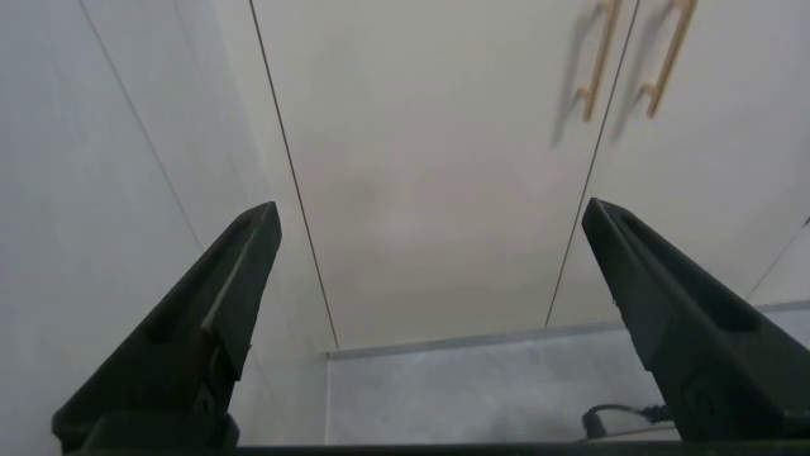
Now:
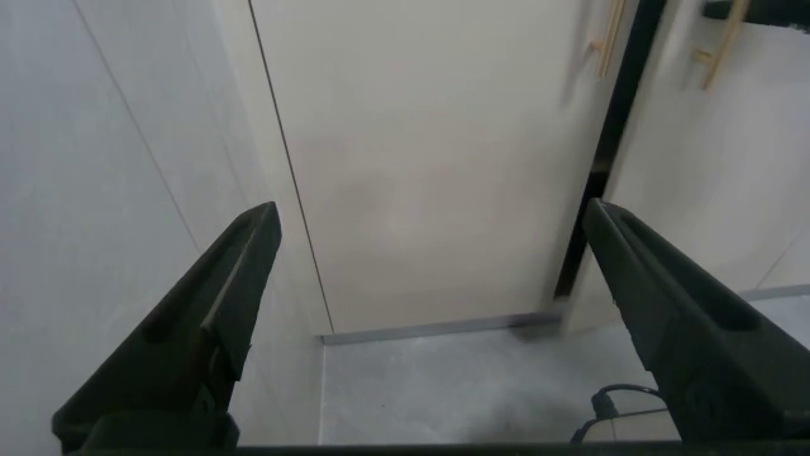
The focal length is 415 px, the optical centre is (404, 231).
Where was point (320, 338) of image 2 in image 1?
[326, 354]
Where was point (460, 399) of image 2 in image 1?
[459, 413]
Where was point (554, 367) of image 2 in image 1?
[550, 382]
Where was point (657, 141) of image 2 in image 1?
[642, 176]
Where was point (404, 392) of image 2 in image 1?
[406, 406]
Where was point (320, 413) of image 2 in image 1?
[326, 427]
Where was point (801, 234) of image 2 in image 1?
[783, 258]
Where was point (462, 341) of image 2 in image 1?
[462, 356]
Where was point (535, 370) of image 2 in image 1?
[532, 384]
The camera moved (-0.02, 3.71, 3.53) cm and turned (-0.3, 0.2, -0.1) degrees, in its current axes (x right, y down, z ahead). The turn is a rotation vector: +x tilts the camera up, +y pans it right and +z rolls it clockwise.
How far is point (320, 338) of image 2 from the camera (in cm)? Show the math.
Same point in image 1: (326, 354)
Lens distortion: small
With the camera's turn undone = (326, 354) rotated by (0.3, -0.2, 0.1) degrees = (324, 352)
Parallax in y = 352 - 338 = 14 px
Pixels from centre = 352 - 231 = 121 px
Depth = (focal length · move down - pixels from centre · move ahead) / parallax = (415 · 3.71 - 121 · 3.53) / 14 = (1539.65 - 427.13) / 14 = 1112.52 / 14 = 79.5 cm
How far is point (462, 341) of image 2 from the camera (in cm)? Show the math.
Same point in image 1: (462, 356)
Lens distortion: small
With the camera's turn undone = (462, 356) rotated by (0.3, -0.2, 0.1) degrees = (460, 354)
Parallax in y = 354 - 341 = 13 px
Pixels from centre = 354 - 231 = 123 px
Depth = (focal length · move down - pixels from centre · move ahead) / parallax = (415 · 3.71 - 123 · 3.53) / 13 = (1539.65 - 434.19) / 13 = 1105.46 / 13 = 85.0 cm
